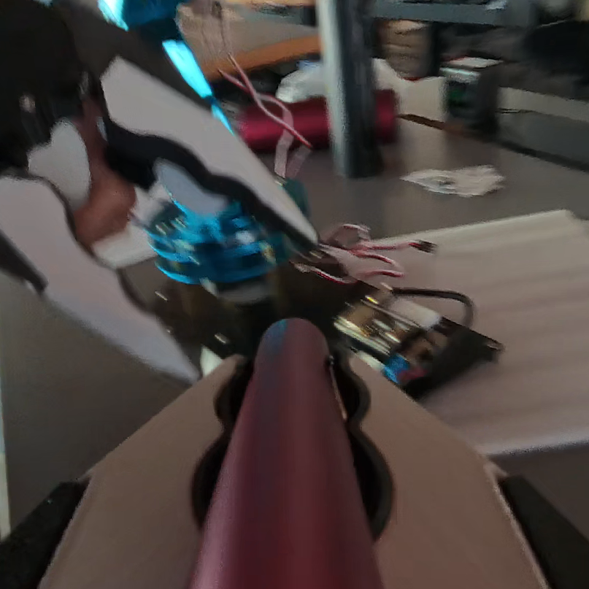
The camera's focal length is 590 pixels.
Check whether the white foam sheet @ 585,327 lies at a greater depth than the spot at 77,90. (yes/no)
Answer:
Yes.
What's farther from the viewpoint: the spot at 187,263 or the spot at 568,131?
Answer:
The spot at 568,131.
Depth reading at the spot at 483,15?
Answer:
1.918 metres.
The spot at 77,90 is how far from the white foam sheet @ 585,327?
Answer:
0.319 metres.
